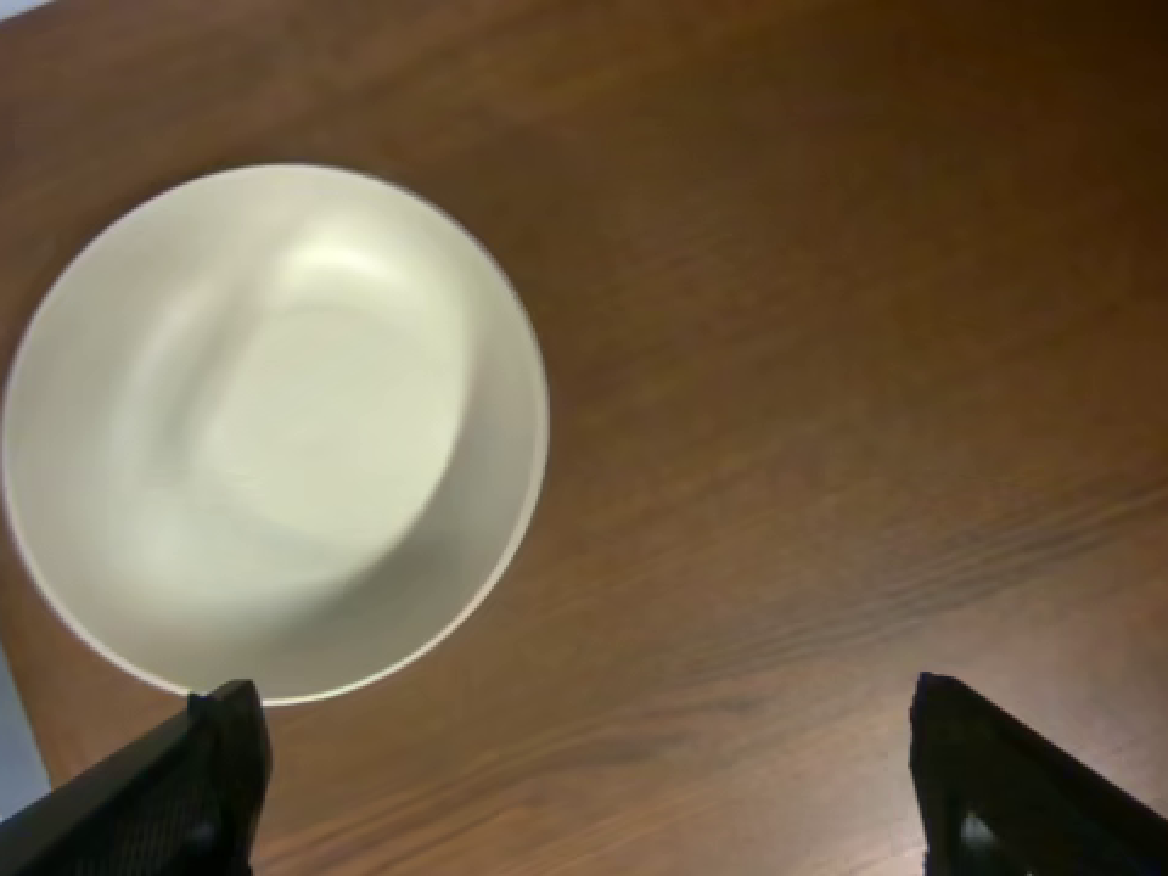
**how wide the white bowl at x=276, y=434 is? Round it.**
0.20 m

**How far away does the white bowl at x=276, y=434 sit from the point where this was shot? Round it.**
0.34 m

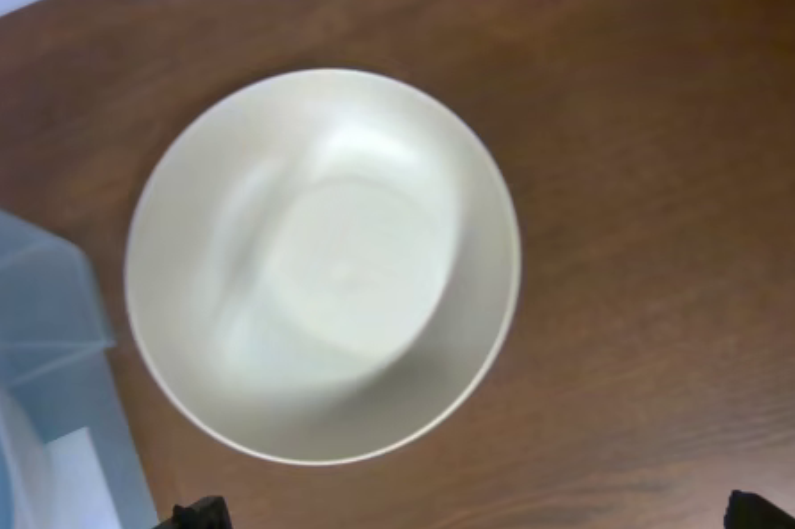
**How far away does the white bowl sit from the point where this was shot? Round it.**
0.34 m

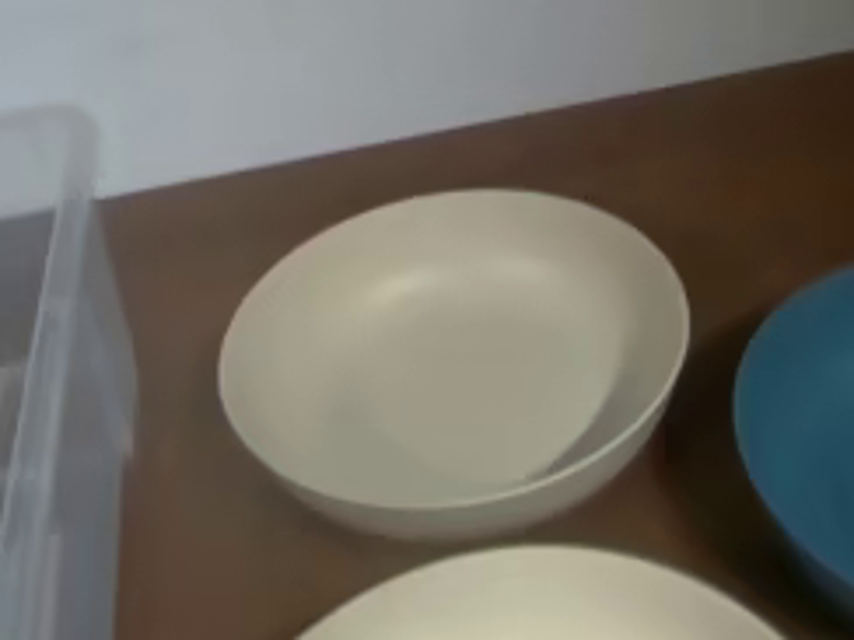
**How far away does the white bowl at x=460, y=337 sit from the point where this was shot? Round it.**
0.56 m

